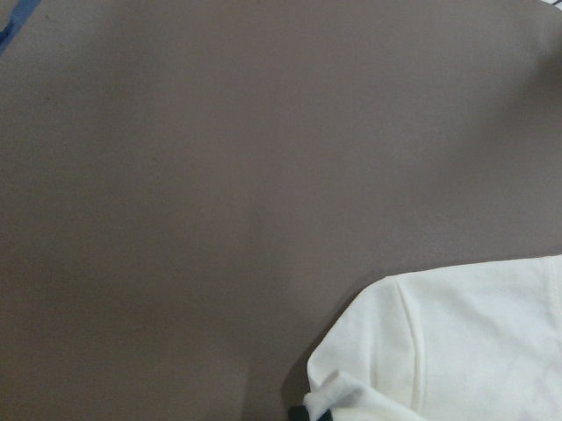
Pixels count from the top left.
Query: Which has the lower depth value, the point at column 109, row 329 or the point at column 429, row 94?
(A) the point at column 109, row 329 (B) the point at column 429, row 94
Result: (A) the point at column 109, row 329
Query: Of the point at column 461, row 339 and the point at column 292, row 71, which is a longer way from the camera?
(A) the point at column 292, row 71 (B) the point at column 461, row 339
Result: (A) the point at column 292, row 71
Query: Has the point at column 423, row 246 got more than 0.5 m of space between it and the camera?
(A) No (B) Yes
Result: (A) No
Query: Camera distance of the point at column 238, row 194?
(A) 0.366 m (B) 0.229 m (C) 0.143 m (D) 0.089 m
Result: (B) 0.229 m
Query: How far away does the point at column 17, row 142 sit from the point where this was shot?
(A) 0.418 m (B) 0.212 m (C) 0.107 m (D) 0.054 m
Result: (B) 0.212 m
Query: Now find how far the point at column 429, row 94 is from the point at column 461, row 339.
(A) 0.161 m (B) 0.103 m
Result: (A) 0.161 m
